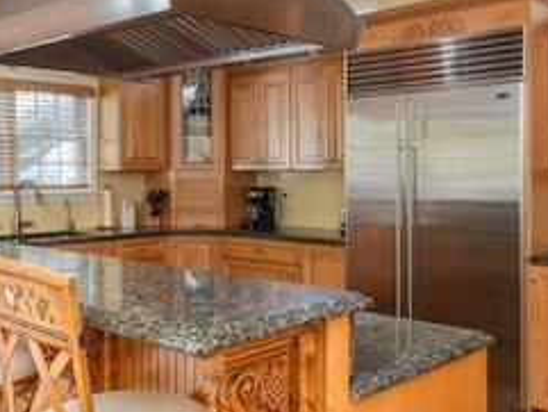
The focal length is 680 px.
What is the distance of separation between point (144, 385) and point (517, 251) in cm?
237

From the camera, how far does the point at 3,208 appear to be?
5010mm

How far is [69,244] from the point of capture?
474cm

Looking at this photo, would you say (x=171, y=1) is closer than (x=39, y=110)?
Yes

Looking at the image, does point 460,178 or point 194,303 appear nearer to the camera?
point 194,303

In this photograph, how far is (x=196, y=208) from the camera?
554cm

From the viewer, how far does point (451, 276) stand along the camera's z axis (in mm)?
3948

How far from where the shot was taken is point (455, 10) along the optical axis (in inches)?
152

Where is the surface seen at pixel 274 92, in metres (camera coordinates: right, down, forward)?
(0.01, -0.87, 5.18)

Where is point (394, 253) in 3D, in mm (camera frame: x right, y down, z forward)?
(746, 287, 4184)

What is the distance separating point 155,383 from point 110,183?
3794mm

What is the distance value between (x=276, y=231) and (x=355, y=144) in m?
1.24

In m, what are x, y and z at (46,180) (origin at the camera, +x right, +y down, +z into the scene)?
(-1.72, -0.20, 5.27)

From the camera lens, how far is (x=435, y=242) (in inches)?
157

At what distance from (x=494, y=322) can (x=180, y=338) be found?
288 cm

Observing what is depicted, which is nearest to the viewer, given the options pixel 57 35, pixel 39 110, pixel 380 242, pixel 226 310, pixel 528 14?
pixel 226 310

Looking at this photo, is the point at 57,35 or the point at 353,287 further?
the point at 353,287

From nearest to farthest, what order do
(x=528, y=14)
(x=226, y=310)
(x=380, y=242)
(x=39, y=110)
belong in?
(x=226, y=310) → (x=528, y=14) → (x=380, y=242) → (x=39, y=110)

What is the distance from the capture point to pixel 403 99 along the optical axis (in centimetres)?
410

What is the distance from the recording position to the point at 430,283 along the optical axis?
159 inches

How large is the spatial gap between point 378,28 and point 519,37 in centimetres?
94

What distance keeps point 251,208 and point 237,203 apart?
132 millimetres

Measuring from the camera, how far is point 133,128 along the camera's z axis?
539 cm
